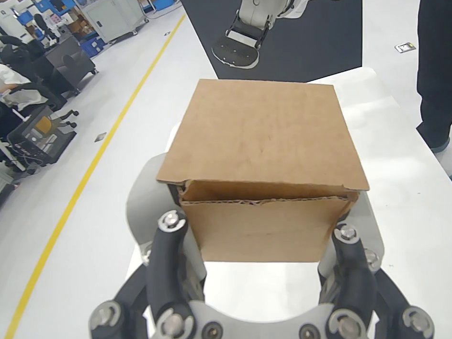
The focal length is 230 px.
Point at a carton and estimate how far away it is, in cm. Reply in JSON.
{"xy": [260, 138], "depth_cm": 10.8}
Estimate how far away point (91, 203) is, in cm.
169.0
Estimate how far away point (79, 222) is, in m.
1.603
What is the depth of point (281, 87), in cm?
13.6
